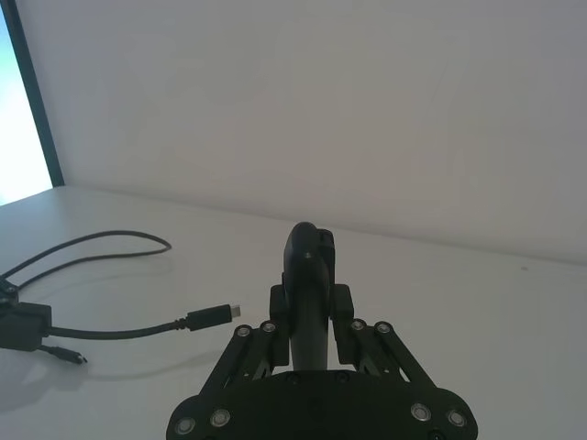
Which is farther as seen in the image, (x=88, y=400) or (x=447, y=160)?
(x=447, y=160)

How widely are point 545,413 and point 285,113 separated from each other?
0.497m

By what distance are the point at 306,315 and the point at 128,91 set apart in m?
0.655

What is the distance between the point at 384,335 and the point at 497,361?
0.936ft

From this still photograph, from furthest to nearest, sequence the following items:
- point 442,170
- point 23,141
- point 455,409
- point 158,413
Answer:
point 23,141 → point 442,170 → point 158,413 → point 455,409

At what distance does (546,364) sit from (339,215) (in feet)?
1.194

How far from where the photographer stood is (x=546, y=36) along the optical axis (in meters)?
0.441

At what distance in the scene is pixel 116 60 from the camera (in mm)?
639

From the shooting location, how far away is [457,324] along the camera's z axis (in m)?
0.403

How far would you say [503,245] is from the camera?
22.42 inches

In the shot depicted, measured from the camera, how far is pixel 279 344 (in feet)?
0.489

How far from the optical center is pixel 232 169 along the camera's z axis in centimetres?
66.4

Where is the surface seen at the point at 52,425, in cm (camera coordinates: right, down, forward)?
(-19.1, 16.2, 28.1)

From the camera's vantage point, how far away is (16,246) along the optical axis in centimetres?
52.5

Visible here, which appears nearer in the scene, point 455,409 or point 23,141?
point 455,409

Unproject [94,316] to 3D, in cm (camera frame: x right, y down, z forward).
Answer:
(-22.4, 10.8, 39.7)

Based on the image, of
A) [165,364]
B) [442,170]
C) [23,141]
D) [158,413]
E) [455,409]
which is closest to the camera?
[455,409]

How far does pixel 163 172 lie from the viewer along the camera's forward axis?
716 mm

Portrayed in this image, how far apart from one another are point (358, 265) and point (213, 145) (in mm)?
345

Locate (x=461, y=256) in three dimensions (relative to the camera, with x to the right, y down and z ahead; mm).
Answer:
(245, 53, 529)

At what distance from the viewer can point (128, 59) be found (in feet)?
2.067

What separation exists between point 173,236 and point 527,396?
0.485m
